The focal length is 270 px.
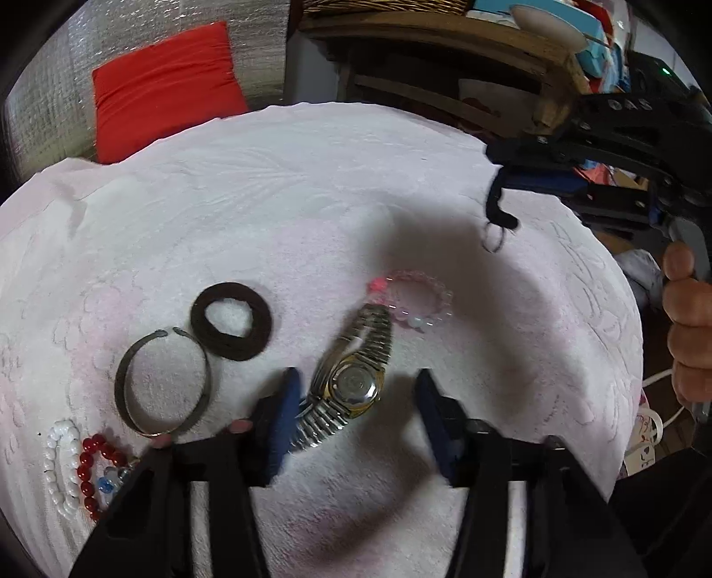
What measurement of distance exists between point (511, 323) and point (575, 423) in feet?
0.28

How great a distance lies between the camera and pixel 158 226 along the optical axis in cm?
17.9

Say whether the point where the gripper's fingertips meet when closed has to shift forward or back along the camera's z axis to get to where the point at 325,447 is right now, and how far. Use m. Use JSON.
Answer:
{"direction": "back", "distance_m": 0.022}

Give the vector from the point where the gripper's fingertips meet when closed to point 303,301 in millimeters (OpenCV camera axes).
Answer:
(-28, -37, 21)

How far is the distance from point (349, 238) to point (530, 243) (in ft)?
0.60

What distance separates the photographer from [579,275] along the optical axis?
21.1 centimetres

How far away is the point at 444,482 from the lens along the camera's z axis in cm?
10.1

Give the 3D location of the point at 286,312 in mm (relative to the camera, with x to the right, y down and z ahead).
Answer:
(-37, 4, 146)

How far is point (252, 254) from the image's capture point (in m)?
0.17

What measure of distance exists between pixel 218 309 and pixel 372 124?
1.270 ft

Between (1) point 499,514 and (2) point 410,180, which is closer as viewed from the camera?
(1) point 499,514

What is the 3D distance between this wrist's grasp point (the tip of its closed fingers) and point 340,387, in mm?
14

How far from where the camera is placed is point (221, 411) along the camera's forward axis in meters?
0.11

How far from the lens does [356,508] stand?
3.65 inches

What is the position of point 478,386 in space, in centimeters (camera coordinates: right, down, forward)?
(6.7, 4.4, 13.2)

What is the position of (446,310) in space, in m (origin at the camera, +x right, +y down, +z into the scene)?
(0.055, 0.003, 0.160)

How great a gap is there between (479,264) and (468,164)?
0.703ft

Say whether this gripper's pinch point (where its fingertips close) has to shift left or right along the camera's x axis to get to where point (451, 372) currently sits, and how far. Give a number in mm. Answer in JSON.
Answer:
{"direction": "right", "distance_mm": 51}

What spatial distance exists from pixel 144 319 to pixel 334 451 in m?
0.13

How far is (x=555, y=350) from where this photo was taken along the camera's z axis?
15.2 centimetres

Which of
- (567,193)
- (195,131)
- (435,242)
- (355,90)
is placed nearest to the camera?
(567,193)

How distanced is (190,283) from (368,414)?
0.13 meters

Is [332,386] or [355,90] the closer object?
[332,386]

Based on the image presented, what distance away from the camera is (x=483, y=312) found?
0.16m

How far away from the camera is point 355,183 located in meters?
0.23

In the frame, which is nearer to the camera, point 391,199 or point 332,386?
point 332,386

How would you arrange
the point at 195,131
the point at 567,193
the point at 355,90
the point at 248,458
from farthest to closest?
the point at 355,90 → the point at 195,131 → the point at 567,193 → the point at 248,458
